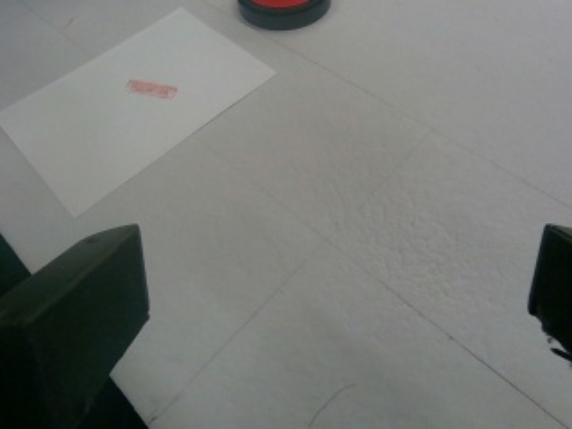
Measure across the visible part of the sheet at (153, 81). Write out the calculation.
Actual span ≈ 14.6 cm
Edge pixels: (33, 167), (219, 34)
Span in the image = sqrt((219 - 33)^2 + (167 - 34)^2) = 229 px
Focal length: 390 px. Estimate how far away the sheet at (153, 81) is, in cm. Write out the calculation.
Distance from the camera = focal length * actual span / span in the image = 390 * 14.6 / 229 = 24.9 cm
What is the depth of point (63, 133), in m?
0.232
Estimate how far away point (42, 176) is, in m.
0.217
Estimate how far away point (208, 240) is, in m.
0.192
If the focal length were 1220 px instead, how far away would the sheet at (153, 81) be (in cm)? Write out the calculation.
Distance from the camera = focal length * actual span / span in the image = 1220 * 14.6 / 229 = 77.8 cm
